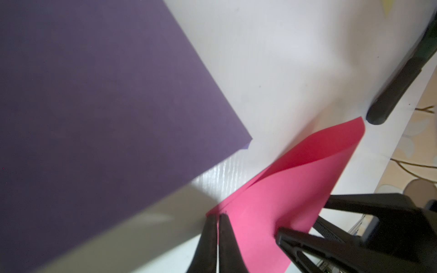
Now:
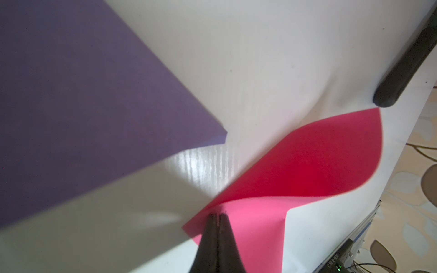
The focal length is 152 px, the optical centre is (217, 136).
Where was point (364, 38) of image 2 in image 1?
[362, 64]
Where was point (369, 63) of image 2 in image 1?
[365, 86]
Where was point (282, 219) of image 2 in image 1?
hidden
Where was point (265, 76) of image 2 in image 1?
[285, 92]
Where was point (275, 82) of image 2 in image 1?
[292, 97]
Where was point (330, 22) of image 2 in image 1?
[338, 50]
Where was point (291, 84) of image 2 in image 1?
[304, 100]
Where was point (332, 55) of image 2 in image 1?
[337, 77]
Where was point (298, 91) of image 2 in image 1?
[308, 107]
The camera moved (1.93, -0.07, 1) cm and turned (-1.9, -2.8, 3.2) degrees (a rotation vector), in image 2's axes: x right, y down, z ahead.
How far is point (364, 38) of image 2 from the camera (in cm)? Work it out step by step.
Match in image 1: (362, 64)
Lens distortion: small, but non-square pixels can throw off triangulation
Depth by eye ≈ 11.8 cm
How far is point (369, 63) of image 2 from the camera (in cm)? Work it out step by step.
Match in image 1: (365, 86)
Lens distortion: small, but non-square pixels can throw off triangulation
Depth by eye ≈ 13.8 cm
